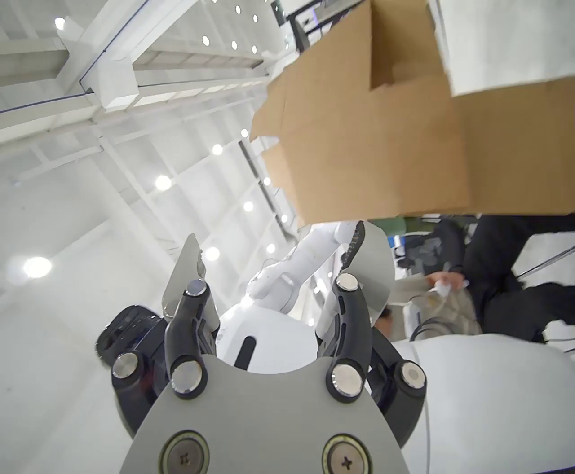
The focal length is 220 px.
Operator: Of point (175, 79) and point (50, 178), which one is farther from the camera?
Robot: The more distant is point (175, 79).
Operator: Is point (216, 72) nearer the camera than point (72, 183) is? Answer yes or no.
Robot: No.
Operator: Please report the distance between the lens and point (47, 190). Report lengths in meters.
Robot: It's roughly 2.57 m from the lens.
